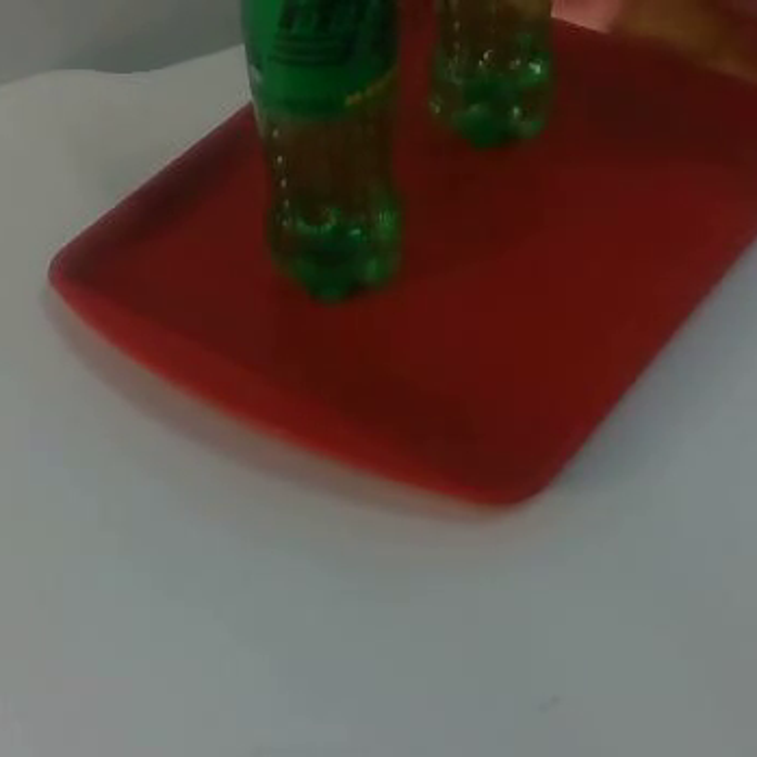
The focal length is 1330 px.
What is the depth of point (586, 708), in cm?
45.9
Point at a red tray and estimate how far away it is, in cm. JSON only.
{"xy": [560, 254], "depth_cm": 61.1}
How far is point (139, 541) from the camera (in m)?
0.515
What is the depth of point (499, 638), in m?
0.479
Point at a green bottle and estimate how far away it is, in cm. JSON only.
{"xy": [324, 55], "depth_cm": 50.0}
